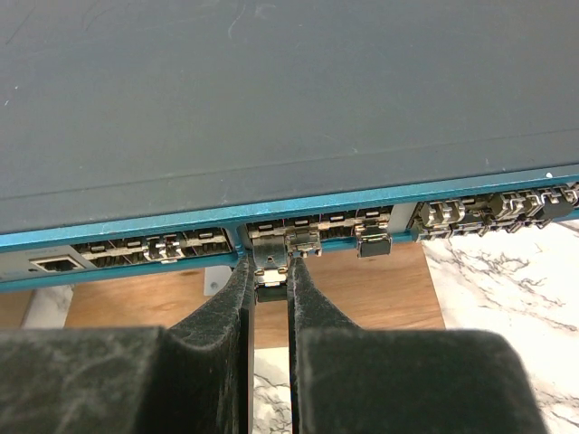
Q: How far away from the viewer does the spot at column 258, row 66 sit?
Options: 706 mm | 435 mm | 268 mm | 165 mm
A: 165 mm
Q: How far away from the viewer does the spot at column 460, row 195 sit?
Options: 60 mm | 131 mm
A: 131 mm
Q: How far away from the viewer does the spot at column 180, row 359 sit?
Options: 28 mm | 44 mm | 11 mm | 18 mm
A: 44 mm
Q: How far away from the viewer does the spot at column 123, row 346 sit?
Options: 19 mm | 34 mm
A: 34 mm
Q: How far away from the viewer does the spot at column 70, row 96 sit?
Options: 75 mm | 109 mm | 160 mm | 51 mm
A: 160 mm
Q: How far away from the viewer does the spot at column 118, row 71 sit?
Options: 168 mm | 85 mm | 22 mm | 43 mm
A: 168 mm
